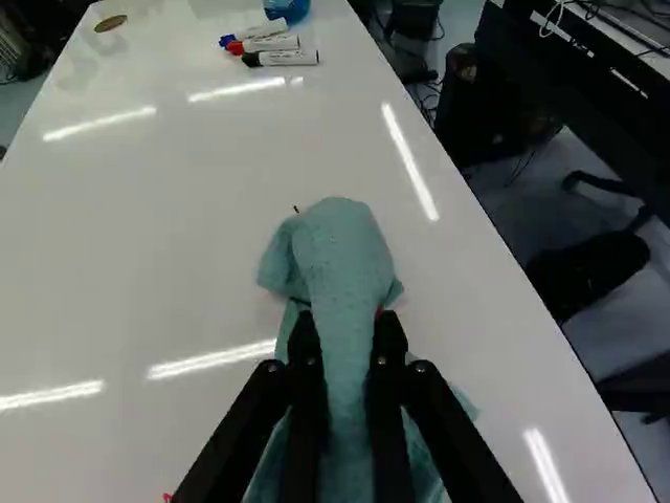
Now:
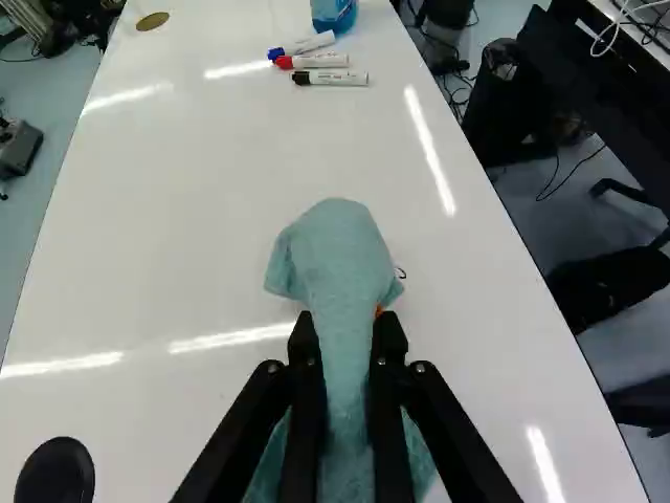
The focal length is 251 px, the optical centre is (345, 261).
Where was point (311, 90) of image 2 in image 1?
[264, 72]
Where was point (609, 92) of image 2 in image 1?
[562, 72]
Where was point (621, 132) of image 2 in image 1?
[577, 110]
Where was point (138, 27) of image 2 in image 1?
[96, 30]
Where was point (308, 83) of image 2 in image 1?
[259, 64]
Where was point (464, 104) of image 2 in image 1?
[434, 109]
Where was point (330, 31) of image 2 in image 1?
[281, 19]
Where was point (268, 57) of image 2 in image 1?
[220, 43]
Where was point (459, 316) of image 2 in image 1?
[410, 272]
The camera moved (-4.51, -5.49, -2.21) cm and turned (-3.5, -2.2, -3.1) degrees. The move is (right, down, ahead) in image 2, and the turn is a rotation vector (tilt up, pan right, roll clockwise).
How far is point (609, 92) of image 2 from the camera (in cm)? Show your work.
Match in image 1: (562, 72)
Lens distortion: too large to triangulate
Depth by eye: about 49.2 cm
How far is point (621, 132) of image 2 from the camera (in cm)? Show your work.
Match in image 1: (577, 110)
Lens distortion: too large to triangulate
Depth by eye: about 49.5 cm
